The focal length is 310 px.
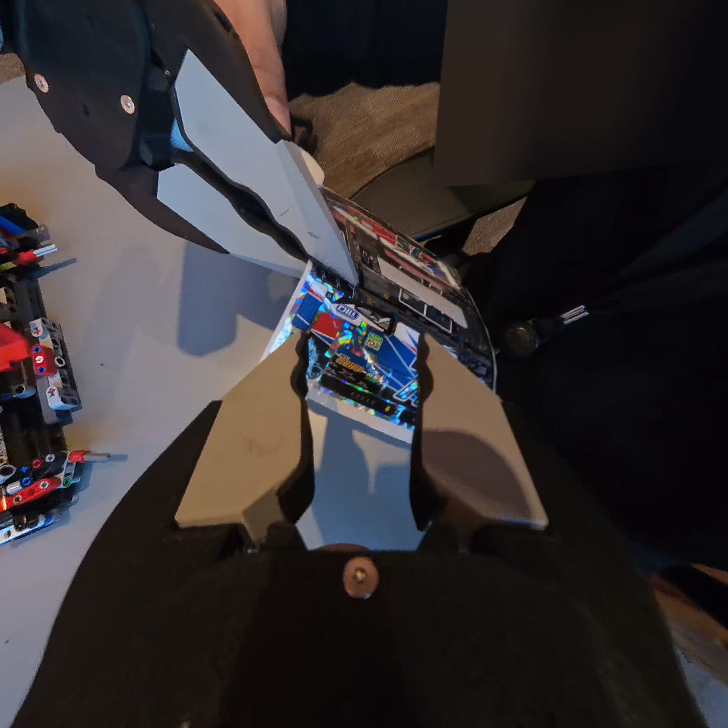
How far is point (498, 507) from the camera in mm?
64

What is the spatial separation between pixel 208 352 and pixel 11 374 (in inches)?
4.96

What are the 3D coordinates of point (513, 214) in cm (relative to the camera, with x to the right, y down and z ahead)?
(51.8, -51.9, 106.1)

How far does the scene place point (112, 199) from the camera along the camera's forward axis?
0.269m

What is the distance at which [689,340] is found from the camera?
0.167 metres

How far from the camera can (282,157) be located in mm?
121

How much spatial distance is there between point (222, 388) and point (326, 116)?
1326mm

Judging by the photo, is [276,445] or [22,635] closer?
[276,445]

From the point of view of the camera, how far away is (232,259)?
0.862 feet

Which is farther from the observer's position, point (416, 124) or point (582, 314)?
point (416, 124)

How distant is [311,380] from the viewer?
0.158m

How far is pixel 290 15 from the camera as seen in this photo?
0.176 m

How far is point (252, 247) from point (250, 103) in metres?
0.053

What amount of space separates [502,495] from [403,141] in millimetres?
1395

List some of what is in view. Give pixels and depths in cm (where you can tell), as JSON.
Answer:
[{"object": "partly built Lego model", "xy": [31, 374], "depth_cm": 21.8}, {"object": "black chair", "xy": [421, 195]}, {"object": "shiny holographic sticker sheet", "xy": [394, 303], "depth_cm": 16.3}]

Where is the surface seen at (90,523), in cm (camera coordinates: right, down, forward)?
(-19.0, 11.0, 21.2)

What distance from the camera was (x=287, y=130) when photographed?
13.7 centimetres

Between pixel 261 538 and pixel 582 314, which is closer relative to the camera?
pixel 261 538
